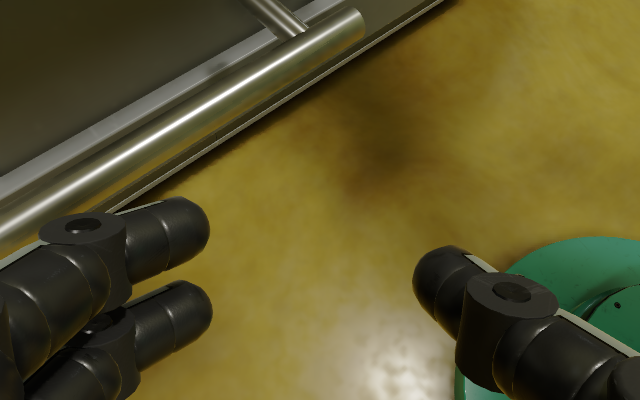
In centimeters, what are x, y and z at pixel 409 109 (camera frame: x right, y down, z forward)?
(17.8, -18.0, 99.3)

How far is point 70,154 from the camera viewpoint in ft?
0.59

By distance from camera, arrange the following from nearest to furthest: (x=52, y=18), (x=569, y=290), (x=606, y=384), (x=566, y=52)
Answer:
(x=606, y=384) → (x=52, y=18) → (x=569, y=290) → (x=566, y=52)

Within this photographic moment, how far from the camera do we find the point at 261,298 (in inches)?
31.19

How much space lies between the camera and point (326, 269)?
0.82m

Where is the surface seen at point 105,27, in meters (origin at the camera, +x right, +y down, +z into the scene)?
(-0.069, -0.056, 0.162)

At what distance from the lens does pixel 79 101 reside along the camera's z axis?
0.17 metres

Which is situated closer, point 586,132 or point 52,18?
point 52,18

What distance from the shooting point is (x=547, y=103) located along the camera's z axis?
3.355ft

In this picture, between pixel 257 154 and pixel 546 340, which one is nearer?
pixel 546 340

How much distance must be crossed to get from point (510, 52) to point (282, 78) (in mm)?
1060

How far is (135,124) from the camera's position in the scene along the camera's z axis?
191mm

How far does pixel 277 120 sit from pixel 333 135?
0.367ft

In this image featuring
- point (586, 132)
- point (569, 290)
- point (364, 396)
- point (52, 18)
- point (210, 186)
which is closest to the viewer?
point (52, 18)

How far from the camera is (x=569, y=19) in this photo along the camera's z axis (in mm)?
1148

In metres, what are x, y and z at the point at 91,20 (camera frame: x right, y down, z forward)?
(-0.071, -0.056, 0.157)

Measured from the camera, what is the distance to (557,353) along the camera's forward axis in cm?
8.7

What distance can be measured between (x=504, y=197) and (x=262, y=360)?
0.51 meters

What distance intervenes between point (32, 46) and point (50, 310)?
103 mm

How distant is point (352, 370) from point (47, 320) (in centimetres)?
71.4

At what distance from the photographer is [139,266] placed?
0.341 feet
